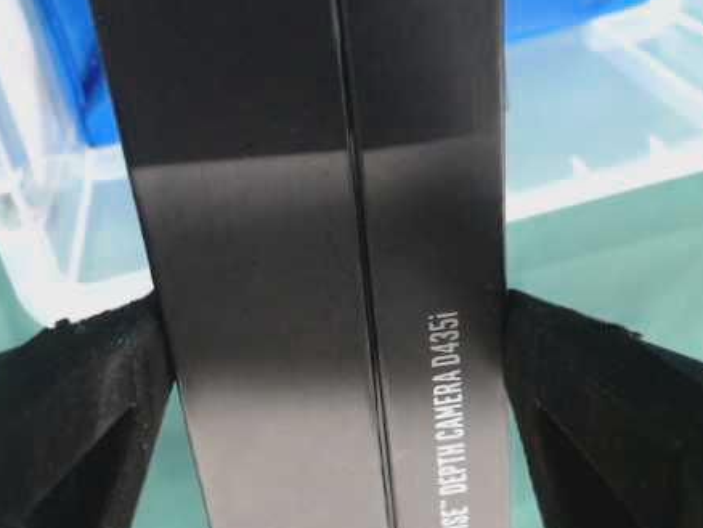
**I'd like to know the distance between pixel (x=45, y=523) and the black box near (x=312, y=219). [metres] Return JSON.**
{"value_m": 0.054}

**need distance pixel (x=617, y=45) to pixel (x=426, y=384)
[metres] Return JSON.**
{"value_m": 0.366}

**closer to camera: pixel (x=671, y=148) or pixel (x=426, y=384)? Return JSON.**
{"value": "pixel (x=426, y=384)"}

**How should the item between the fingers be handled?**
Grip it gently but firmly by its sides so it isn't crushed or dropped.

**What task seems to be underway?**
Picking up or placing a camera box

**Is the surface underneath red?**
No, it's green.

